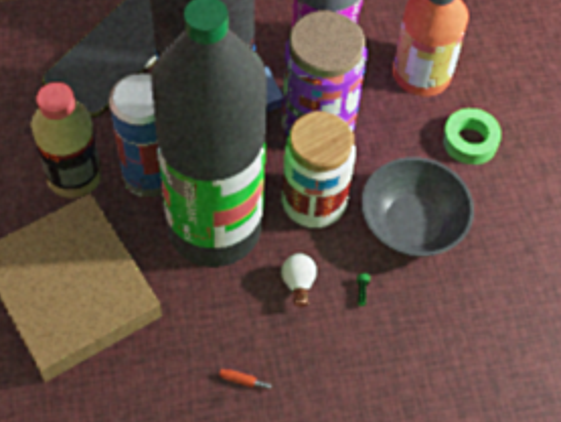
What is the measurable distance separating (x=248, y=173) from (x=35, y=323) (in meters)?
0.231

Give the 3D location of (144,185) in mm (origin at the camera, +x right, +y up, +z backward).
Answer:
(-127, 24, -990)

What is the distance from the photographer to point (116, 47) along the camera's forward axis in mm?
1089

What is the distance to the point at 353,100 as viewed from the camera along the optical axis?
3.248 ft

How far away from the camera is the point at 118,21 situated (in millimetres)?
1105

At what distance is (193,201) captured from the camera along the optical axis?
87.9 centimetres

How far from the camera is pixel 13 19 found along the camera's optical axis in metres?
1.112

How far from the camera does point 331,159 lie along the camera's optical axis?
0.907 meters

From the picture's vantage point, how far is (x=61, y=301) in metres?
0.930

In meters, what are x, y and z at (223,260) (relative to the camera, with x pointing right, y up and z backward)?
(-0.052, -0.045, -0.972)

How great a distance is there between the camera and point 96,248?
0.956m

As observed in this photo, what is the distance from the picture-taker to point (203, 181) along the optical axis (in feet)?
2.774

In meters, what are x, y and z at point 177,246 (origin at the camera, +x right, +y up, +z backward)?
(-0.095, -0.032, -0.977)
